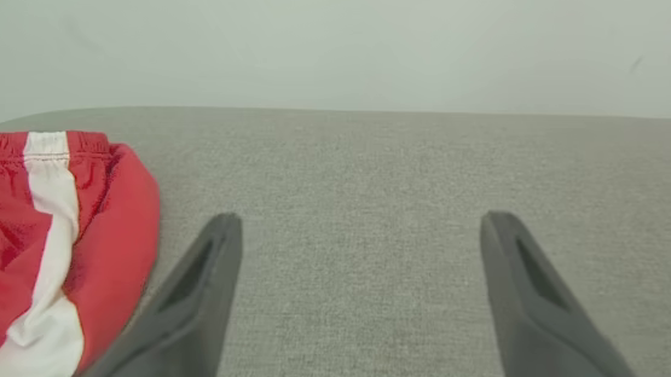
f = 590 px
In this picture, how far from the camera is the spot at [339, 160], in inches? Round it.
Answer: 15
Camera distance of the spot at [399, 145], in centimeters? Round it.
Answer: 40
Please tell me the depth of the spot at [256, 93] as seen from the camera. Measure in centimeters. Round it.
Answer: 64
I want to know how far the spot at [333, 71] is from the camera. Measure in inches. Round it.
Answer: 25
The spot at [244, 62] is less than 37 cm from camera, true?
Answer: nope
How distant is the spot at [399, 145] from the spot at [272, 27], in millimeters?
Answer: 275
